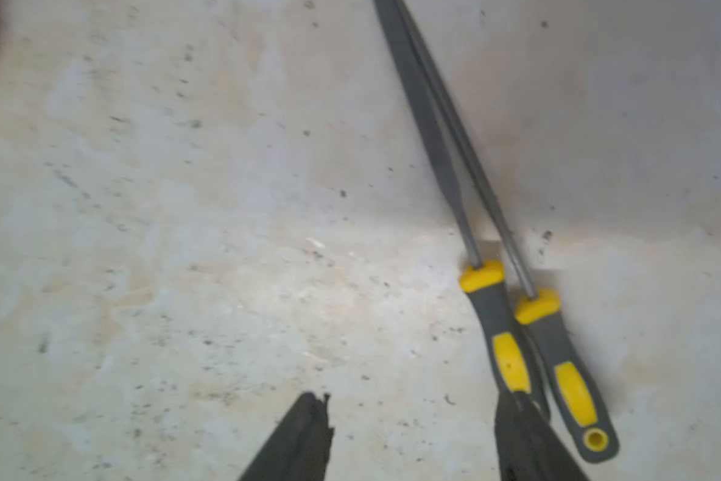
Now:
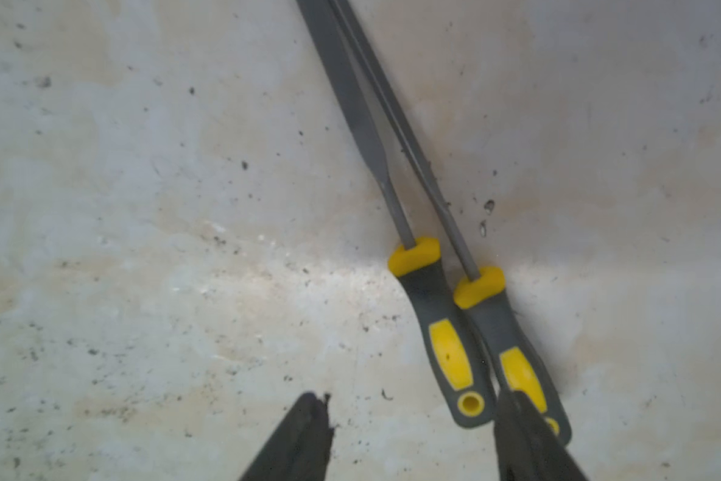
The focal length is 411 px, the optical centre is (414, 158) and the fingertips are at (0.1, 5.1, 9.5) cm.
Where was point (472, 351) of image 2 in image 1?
[530, 364]
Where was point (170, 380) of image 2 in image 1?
[267, 371]
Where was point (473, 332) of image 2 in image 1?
[531, 347]
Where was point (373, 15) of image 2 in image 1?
[455, 77]
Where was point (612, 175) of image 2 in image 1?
[657, 214]
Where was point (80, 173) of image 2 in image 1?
[215, 195]
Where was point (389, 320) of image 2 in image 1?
[455, 332]
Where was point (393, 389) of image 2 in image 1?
[456, 394]
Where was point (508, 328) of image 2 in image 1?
[562, 345]
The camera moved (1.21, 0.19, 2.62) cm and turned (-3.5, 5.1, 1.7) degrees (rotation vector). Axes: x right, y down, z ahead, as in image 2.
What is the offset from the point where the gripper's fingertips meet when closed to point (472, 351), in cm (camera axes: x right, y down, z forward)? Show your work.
Match in image 1: (530, 364)
Lens distortion: small, but non-square pixels can throw off triangulation
Depth ≈ 13.0 cm
Right of the camera ≈ 1.8 cm
Down from the camera ≈ 5.7 cm
From the fingertips = (right, down, depth) − fingertips = (1.8, 5.7, 13.0) − (0.1, 5.1, 9.5) = (1.7, 0.6, 3.5) cm
Would the fingertips close on that exact spot? no
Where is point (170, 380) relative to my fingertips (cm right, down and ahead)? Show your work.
Match in image 1: (267, 371)
Lens distortion: small
Corrected for the turn = (267, 371) rotated by (3.5, -5.1, -1.7) degrees = (236, 352)
Parallax in x = 236 − 170 = 66 px
Pixels from centre = 236 − 414 = -178 px
Depth = (focal length × move right − pixels from centre × move ahead) / parallax = (411 × 1.21 − (-178) × 2.62) / 66 = (497.31 − (-466.36)) / 66 = 963.67 / 66 = 14.6 cm
Right of the camera ≈ -8.7 cm
Down from the camera ≈ 7.3 cm
From the fingertips = (right, down, depth) − fingertips = (-8.7, 7.3, 14.6) − (0.1, 5.1, 9.5) = (-8.8, 2.2, 5.1) cm
Would the fingertips close on that exact spot? no
